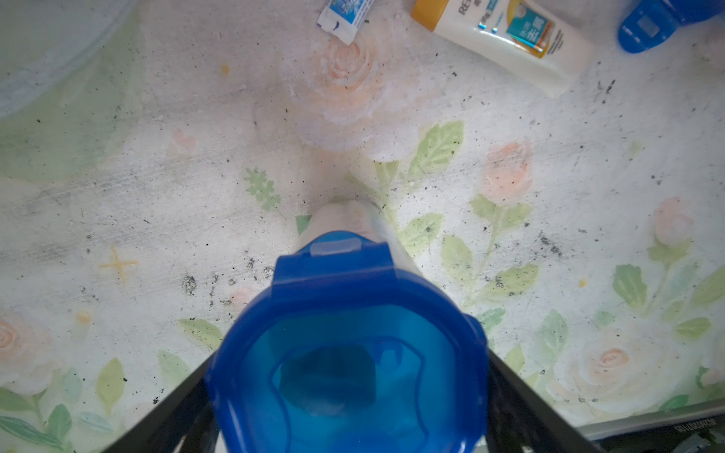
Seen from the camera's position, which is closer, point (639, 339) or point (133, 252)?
point (133, 252)

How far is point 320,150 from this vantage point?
0.201 metres

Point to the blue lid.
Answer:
(346,353)

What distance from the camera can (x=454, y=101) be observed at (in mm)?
195

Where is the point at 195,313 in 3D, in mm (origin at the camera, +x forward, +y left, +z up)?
(231, 145, -80)

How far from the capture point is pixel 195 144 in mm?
197

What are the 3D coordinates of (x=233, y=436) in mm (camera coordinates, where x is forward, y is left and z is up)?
(72, 34, -58)

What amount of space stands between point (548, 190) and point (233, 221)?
0.873 ft

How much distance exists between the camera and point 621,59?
19.2 centimetres

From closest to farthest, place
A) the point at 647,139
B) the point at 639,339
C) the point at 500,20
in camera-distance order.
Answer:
the point at 500,20, the point at 647,139, the point at 639,339

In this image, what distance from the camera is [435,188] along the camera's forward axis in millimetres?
211

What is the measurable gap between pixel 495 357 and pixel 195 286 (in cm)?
23.5

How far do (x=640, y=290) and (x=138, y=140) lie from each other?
457 mm

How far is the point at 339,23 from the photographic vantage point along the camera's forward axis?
0.573ft

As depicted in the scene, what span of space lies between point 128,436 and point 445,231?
21.2 centimetres

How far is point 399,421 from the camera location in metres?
0.076

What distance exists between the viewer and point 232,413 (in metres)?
0.071

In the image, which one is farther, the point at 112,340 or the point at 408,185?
the point at 112,340
